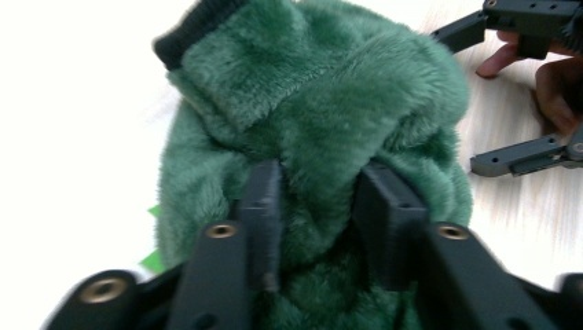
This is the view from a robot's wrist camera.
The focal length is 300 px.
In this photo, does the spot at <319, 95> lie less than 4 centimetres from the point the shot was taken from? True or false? False.
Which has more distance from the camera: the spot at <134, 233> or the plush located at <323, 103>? spot at <134, 233>
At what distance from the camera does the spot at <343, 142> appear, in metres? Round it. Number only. 0.10
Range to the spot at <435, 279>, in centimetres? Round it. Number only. 6
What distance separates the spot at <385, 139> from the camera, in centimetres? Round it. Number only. 10
